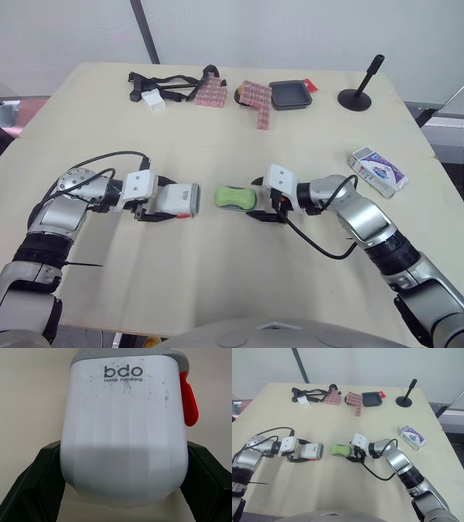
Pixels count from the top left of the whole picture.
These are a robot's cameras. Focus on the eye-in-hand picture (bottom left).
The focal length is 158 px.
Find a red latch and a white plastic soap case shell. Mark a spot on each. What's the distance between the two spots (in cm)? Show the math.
Red latch: pixel (189, 403), depth ~ 8.8 cm
White plastic soap case shell: pixel (125, 427), depth ~ 7.0 cm
Offset in the image plane ~ 4.1 cm
Depth offset = 8.8 - 7.0 = 1.8 cm
Distance = sqrt(offset in the image plane**2 + depth offset**2) = sqrt(4.1**2 + 1.8**2) = 4.5 cm
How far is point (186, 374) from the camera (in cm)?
9.2
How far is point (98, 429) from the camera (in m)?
0.071
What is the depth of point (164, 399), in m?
0.074
